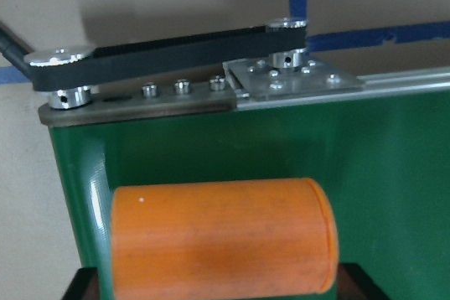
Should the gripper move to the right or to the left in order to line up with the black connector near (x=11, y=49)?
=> left
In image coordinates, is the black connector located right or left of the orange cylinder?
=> left
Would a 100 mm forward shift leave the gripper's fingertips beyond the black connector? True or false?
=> true
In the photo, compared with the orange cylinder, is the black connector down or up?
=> up
